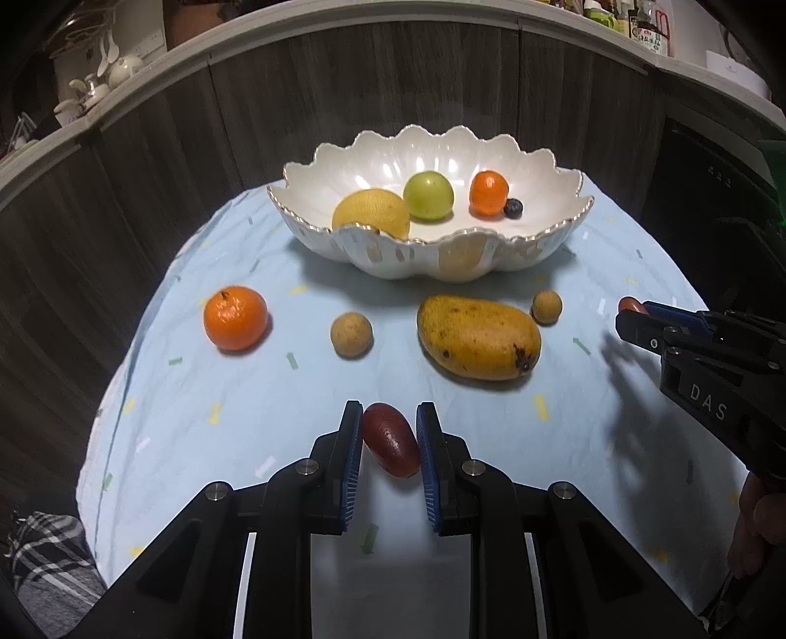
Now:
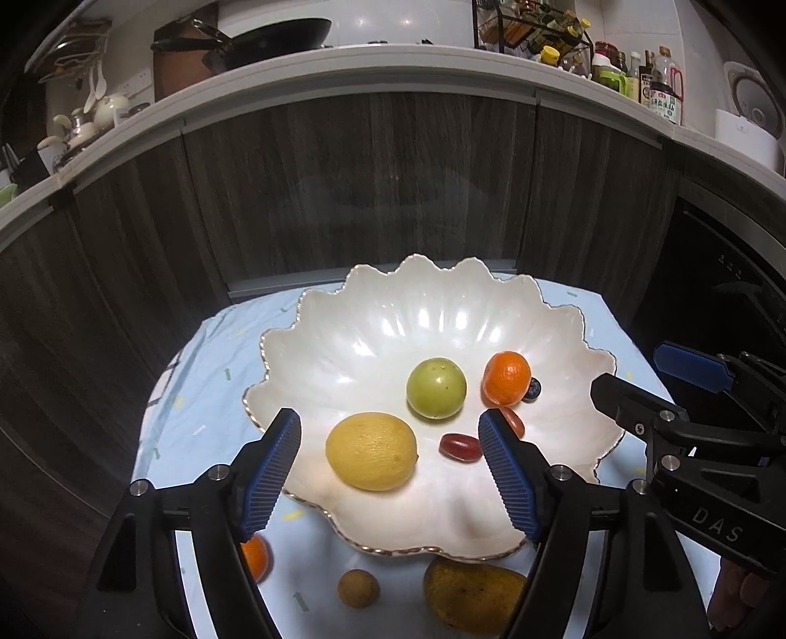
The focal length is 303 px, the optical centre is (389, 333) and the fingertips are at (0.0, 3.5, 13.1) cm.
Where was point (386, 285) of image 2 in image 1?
[387, 145]
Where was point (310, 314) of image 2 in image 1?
[323, 158]
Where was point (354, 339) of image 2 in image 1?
[357, 175]
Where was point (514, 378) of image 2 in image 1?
[493, 187]
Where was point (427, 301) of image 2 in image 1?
[422, 153]
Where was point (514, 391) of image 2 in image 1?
[494, 197]
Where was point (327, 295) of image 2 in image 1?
[338, 149]
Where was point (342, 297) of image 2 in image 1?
[350, 151]
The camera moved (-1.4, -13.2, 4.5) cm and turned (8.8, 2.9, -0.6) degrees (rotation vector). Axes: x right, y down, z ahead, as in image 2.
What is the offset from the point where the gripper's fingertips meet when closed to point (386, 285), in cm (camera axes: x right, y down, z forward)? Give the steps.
Match in image 1: (387, 145)
Lens distortion: too large to triangulate
Estimated depth ≈ 30.8 cm
Right of the camera = (x - centre x) * depth / focal length = (386 - 389) * 30.8 / 303 = -0.3 cm
Down from the camera = (y - centre y) * depth / focal length = (285 - 333) * 30.8 / 303 = -4.9 cm
From the fingertips = (right, down, depth) - fingertips = (-0.3, -4.9, 30.8) - (0.0, 3.5, 13.1) = (-0.3, -8.4, 17.7) cm
Between the fingers? no
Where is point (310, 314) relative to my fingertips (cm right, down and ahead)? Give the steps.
Match in image 1: (323, 158)
Lens distortion: too large to triangulate
Estimated depth ≈ 27.0 cm
Right of the camera ≈ -7.2 cm
Down from the camera ≈ -1.8 cm
From the fingertips = (right, down, depth) - fingertips = (-7.2, -1.8, 27.0) - (0.0, 3.5, 13.1) = (-7.2, -5.3, 13.9) cm
Between the fingers? no
